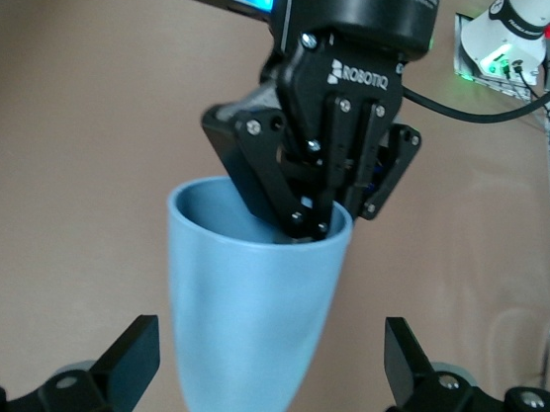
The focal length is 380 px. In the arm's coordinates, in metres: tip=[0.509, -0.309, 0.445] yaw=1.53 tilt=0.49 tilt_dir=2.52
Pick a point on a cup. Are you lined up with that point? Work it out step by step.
Cup: at (250, 304)
Going straight down, the gripper lands at: (273, 323)
Error right in the image ≈ -0.011 m
Error up in the image ≈ 0.009 m
Image right, in the arm's axes = (cos(yaw), sin(yaw)) = (cos(1.53), sin(1.53)) = (0.041, 0.999)
Image up, in the arm's axes = (-sin(yaw), cos(yaw)) = (-0.999, 0.041)
Move = error right × image right + error up × image up = -0.011 × (0.041, 0.999) + 0.009 × (-0.999, 0.041) = (-0.009, -0.011) m
Goal = tip + move = (0.509, -0.309) + (-0.009, -0.011) = (0.500, -0.320) m
Distance to move = √((-0.009)² + (-0.011)²) = 0.014 m
Lined up (within 0.02 m)? 0.014 < 0.02, so yes
